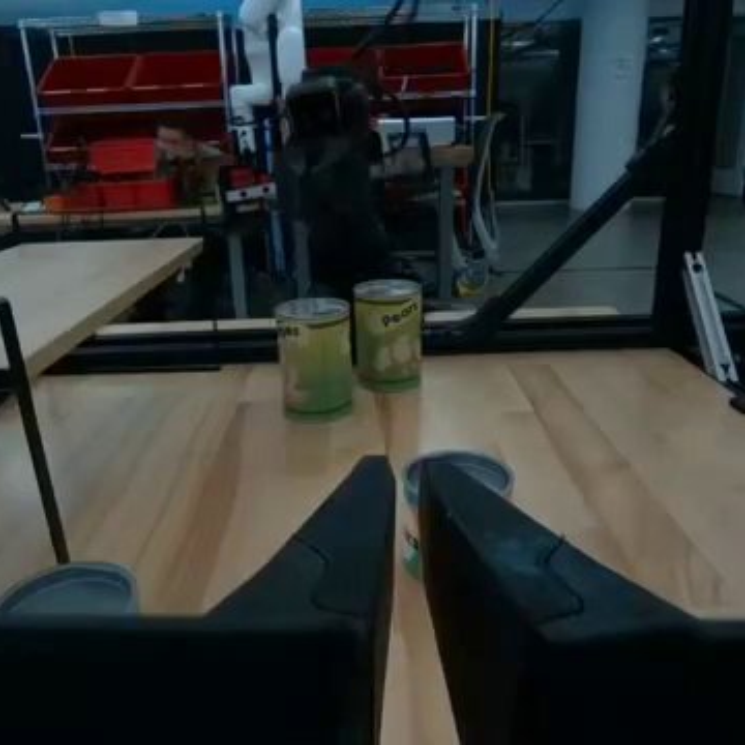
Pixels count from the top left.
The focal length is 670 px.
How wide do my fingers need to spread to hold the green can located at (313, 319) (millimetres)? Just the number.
64
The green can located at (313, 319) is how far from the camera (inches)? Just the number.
23
